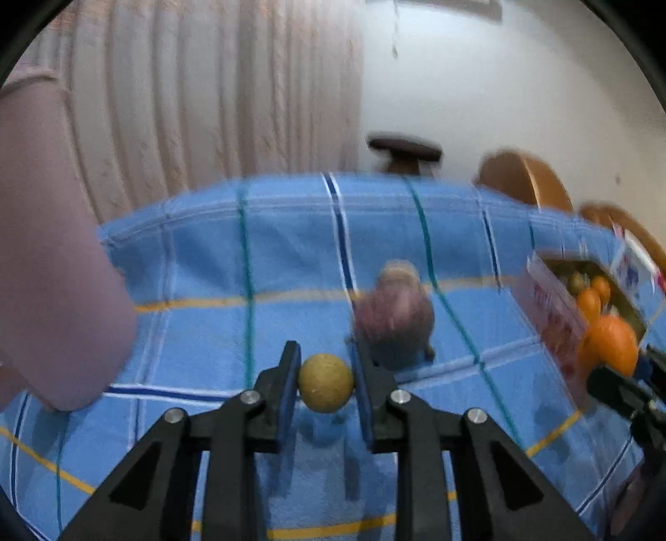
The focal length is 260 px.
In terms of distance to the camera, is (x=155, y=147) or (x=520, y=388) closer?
(x=520, y=388)

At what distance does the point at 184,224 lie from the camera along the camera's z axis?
0.192m

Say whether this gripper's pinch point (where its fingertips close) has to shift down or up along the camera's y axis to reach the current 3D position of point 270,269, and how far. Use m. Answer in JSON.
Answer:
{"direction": "up", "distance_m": 0.047}

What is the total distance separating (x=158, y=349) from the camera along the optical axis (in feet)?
0.498

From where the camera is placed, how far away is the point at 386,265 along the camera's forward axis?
20.9cm

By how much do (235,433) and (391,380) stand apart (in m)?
0.057

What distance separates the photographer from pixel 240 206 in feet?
0.648

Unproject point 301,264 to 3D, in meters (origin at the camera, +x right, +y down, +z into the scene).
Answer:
(-0.019, -0.016, 0.201)

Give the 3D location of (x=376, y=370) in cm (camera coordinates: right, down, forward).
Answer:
(2.0, 3.3, 9.4)

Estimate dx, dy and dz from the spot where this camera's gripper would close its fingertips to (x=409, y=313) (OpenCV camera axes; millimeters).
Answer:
(46, -19, 1)

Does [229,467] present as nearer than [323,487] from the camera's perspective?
Yes

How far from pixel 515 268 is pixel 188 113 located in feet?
3.470

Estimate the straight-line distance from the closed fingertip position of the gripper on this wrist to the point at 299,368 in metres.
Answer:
0.023

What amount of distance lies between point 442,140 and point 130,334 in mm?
2516

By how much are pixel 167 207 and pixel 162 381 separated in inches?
6.19

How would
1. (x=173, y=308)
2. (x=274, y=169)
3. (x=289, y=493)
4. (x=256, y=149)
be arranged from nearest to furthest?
(x=289, y=493), (x=173, y=308), (x=256, y=149), (x=274, y=169)

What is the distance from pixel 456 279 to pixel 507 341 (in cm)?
7.7

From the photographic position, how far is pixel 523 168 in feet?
3.070

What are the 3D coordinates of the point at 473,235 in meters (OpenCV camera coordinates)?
(0.146, -0.048, 0.216)

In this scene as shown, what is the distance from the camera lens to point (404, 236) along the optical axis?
210 millimetres

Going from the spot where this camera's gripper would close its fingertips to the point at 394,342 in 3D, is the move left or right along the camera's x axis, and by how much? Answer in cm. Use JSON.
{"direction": "right", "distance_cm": 3.7}

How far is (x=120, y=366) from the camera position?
0.452ft

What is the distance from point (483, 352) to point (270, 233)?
0.627 feet

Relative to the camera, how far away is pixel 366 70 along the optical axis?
168.0 centimetres

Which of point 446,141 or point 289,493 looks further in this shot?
point 446,141

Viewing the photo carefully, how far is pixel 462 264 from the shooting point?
0.215 meters

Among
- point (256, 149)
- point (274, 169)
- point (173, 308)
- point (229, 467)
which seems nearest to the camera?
point (229, 467)
